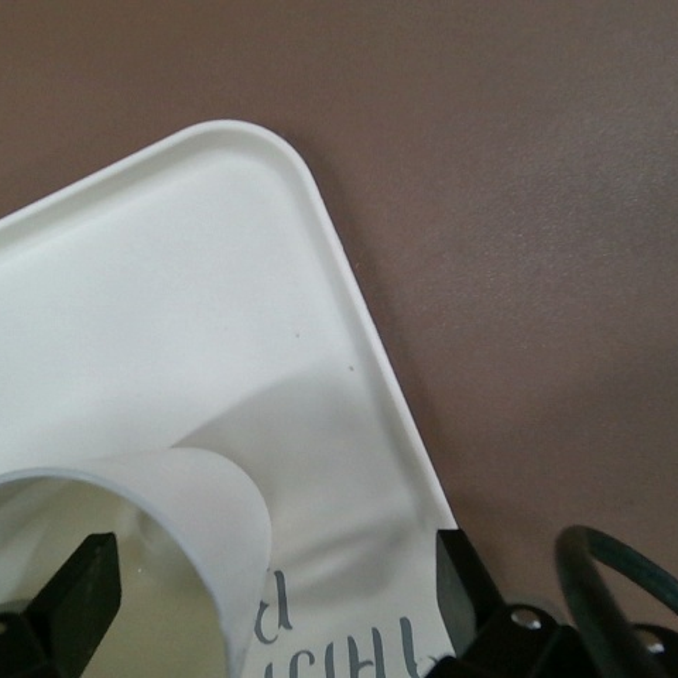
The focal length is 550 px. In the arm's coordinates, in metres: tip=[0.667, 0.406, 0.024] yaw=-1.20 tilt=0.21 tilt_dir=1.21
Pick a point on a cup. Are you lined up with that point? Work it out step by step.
Cup: at (185, 514)
Where the gripper would land: (291, 517)
Offset right in the image ~ -0.016 m
Offset up in the image ~ 0.016 m
Image right, in the arm's axes = (cos(yaw), sin(yaw)) = (cos(-1.20), sin(-1.20)) = (0.362, -0.932)
Image up, in the arm's axes = (-sin(yaw), cos(yaw)) = (0.932, 0.362)
Move = offset right * image right + offset up * image up = -0.016 * (0.362, -0.932) + 0.016 * (0.932, 0.362) = (0.009, 0.021) m
Target = tip + move = (0.667, 0.406) + (0.009, 0.021) = (0.676, 0.427) m
Length of the move = sqrt(0.009**2 + 0.021**2) = 0.023 m
Lined up (within 0.02 m)? 0.023 >= 0.02, so no
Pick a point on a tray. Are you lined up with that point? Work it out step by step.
Tray: at (170, 302)
Where the gripper would land: (291, 517)
Offset right in the image ~ -0.042 m
Offset up in the image ~ 0.074 m
Image right, in the arm's axes = (cos(yaw), sin(yaw)) = (cos(-1.20), sin(-1.20)) = (0.362, -0.932)
Image up, in the arm's axes = (-sin(yaw), cos(yaw)) = (0.932, 0.362)
Move = offset right * image right + offset up * image up = -0.042 * (0.362, -0.932) + 0.074 * (0.932, 0.362) = (0.054, 0.066) m
Target = tip + move = (0.667, 0.406) + (0.054, 0.066) = (0.721, 0.472) m
Length of the move = sqrt(0.054**2 + 0.066**2) = 0.085 m
Lined up (within 0.02 m)? 0.085 >= 0.02, so no
